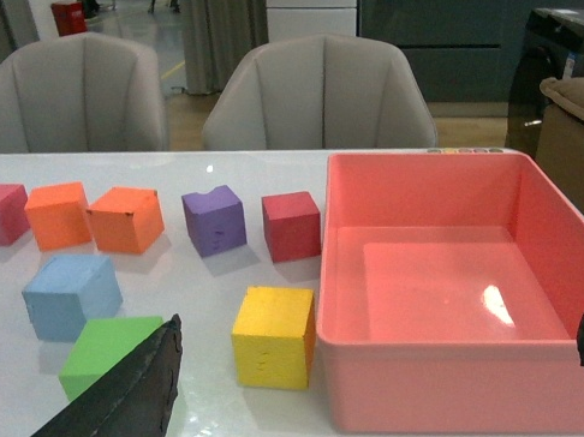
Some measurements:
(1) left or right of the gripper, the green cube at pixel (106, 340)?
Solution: left
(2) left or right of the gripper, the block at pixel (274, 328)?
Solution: left
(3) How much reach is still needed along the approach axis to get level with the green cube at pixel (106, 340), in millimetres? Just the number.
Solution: 203
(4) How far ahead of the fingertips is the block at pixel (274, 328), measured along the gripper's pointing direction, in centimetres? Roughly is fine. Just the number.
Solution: 21
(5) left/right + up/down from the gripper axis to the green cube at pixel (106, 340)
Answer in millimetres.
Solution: left by 180, then down by 203
